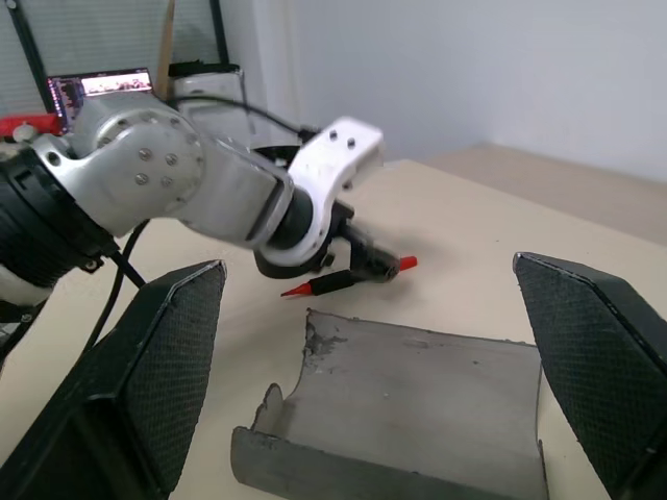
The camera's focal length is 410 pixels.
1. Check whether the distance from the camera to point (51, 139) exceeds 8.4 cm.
Yep
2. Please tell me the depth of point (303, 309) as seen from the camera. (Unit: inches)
13.8
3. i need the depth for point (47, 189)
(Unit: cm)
18.7
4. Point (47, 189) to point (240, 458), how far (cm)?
15.8
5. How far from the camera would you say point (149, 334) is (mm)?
63
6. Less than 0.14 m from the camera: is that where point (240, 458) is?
Nope
